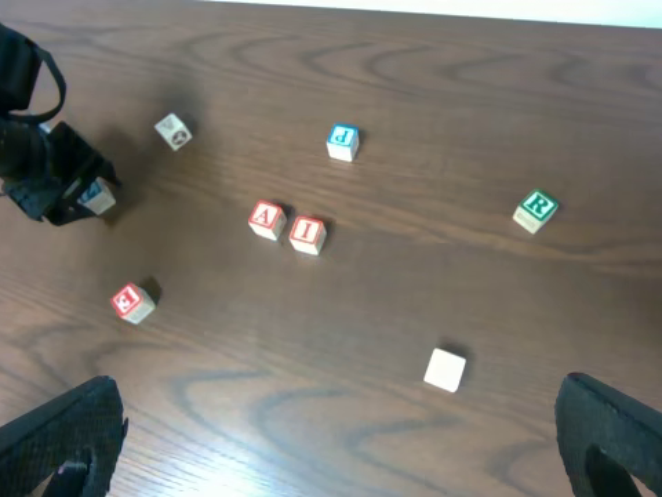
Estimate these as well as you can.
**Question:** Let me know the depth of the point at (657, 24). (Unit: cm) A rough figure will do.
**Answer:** Approximately 57 centimetres.

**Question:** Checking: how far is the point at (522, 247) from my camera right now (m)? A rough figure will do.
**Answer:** Approximately 0.48 metres.

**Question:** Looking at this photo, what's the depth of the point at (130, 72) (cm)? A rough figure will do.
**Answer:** Approximately 68 centimetres.

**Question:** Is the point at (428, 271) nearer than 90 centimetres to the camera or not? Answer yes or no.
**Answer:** Yes.

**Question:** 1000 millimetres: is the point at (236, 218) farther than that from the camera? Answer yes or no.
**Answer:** No.

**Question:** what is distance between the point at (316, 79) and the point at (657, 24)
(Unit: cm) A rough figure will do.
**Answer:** Approximately 45 centimetres.

